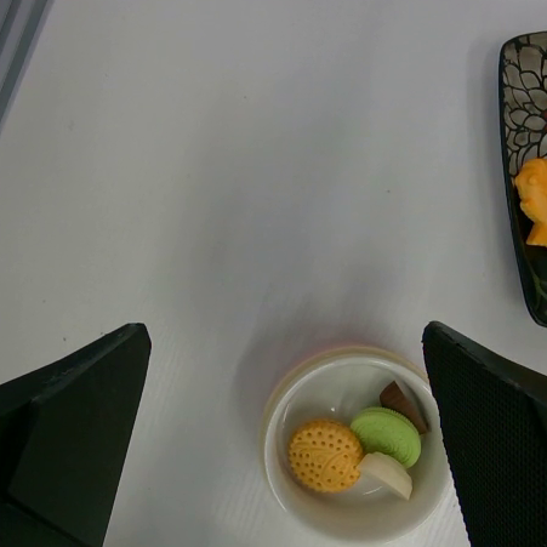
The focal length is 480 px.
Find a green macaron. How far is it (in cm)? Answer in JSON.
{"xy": [382, 429], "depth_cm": 28.1}
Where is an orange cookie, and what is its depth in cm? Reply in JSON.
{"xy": [325, 451], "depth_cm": 28.7}
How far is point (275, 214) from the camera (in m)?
0.325
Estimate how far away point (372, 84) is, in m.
0.328
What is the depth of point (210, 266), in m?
0.325
